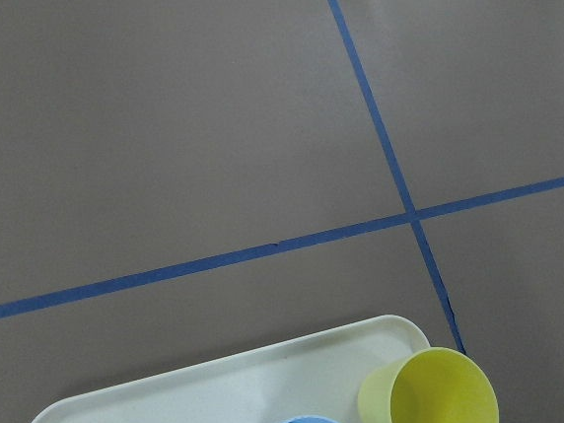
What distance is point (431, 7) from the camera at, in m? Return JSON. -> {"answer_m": 0.519}
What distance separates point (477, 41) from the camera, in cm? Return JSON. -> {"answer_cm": 51.5}
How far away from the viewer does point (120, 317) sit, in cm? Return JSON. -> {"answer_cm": 34.4}
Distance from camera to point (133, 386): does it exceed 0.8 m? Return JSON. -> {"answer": false}
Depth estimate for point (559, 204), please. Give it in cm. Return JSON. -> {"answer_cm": 46.2}
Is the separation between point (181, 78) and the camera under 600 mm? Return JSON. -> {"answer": true}
